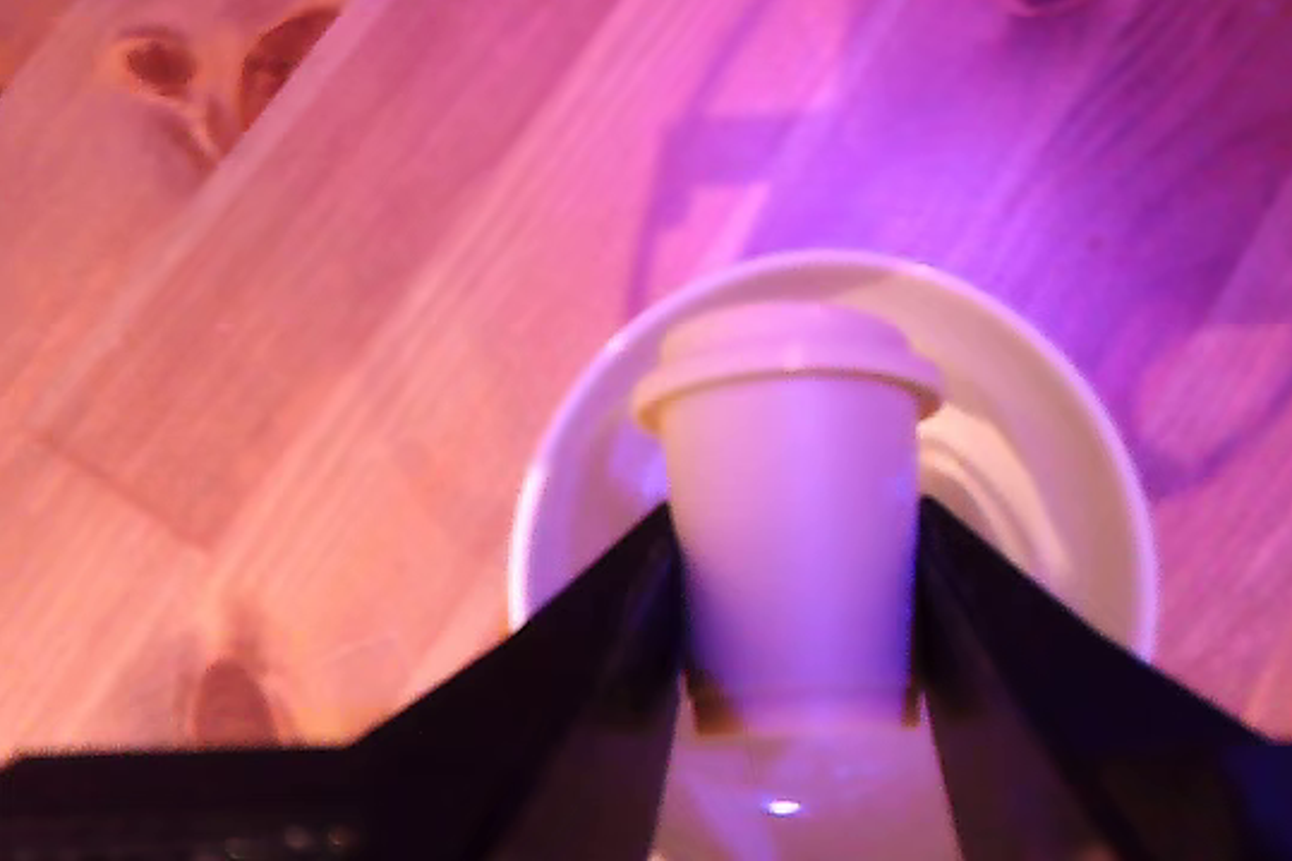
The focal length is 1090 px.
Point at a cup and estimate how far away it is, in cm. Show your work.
Pixel: (782, 406)
Edges: (787, 303), (787, 732)
Apparent size = 732 - 303 = 429 px
True size ≈ 4.4 cm
Distance from the camera = focal length × true size / apparent size = 1090 × 4.4 / 429 = 11.2 cm
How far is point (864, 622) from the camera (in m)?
0.11
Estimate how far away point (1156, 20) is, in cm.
23.6
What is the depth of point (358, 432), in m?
0.22
